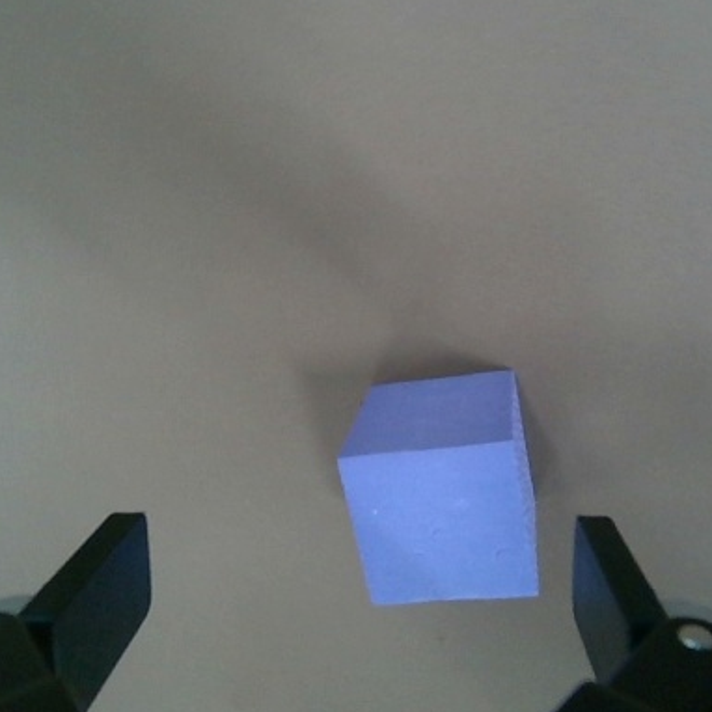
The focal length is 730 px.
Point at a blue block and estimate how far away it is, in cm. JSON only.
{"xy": [431, 461], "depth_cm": 23.1}
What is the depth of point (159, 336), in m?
0.307
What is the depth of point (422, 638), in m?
0.329
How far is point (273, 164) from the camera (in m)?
0.280
